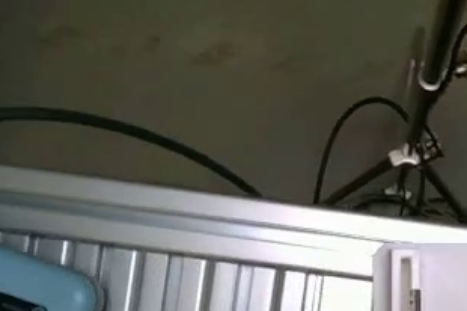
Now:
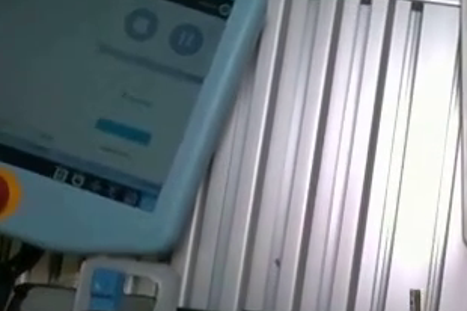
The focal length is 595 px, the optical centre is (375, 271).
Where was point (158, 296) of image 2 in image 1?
out of view
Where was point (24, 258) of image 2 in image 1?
out of view
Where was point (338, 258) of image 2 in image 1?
out of view
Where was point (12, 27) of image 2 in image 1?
out of view
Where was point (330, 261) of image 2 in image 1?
out of view
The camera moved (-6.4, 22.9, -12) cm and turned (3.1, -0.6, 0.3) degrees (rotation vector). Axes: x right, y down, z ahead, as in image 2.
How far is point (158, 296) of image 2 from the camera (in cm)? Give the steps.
Match in image 1: out of view, so can't triangulate
Depth by eye ≈ 29.6 cm
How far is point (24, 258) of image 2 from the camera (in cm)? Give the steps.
Match in image 1: out of view, so can't triangulate
Depth by eye ≈ 43.5 cm
